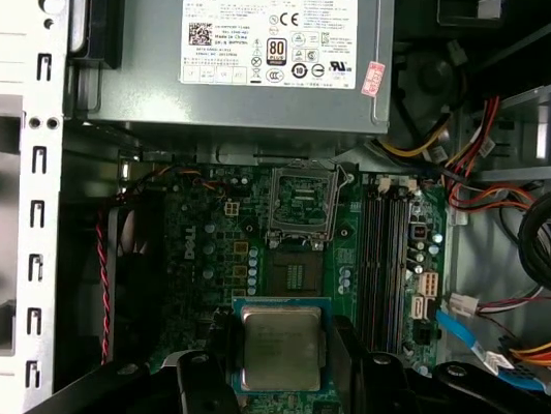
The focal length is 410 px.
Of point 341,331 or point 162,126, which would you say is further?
point 162,126

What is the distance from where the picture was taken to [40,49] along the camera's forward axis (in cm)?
16.2

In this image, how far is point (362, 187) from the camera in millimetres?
326

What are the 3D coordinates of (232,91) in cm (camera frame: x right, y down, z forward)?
(-1.9, -5.1, 18.0)

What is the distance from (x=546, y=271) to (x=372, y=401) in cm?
27.0

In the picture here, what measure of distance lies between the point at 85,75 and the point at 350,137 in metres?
0.12

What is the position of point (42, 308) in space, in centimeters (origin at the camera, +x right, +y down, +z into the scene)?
(-9.6, 4.2, 16.6)

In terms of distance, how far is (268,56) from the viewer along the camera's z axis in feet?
0.59

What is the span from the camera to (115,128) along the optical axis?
0.661 feet

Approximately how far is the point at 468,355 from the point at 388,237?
0.12m

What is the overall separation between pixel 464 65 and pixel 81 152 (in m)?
0.29

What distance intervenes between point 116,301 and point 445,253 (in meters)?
0.25

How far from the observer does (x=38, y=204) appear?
0.537 ft

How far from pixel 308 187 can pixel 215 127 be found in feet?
0.49

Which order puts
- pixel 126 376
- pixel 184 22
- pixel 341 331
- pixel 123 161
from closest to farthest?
pixel 126 376 < pixel 341 331 < pixel 184 22 < pixel 123 161

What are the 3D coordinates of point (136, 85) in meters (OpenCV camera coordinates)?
(-0.061, -0.054, 0.178)

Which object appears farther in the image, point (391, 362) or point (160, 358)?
point (160, 358)

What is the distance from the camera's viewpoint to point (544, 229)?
1.051 feet

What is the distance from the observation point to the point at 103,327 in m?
0.17

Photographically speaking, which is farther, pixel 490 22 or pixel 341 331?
pixel 490 22

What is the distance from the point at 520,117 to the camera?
0.32 m

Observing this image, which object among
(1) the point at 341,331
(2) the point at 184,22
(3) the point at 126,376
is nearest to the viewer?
(3) the point at 126,376

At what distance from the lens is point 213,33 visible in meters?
0.18
